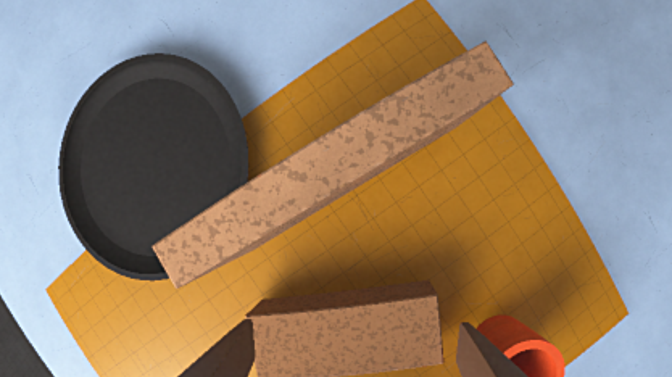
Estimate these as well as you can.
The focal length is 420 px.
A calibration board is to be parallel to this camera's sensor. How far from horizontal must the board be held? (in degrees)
about 5°

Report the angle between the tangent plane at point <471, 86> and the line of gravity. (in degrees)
about 90°

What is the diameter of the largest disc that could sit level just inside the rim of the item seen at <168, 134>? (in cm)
about 13.4 cm

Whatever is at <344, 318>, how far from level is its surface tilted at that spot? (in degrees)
about 0°

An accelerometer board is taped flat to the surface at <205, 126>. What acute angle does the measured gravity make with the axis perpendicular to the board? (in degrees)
about 0°

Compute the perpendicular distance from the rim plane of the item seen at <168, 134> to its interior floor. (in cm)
about 0.9 cm

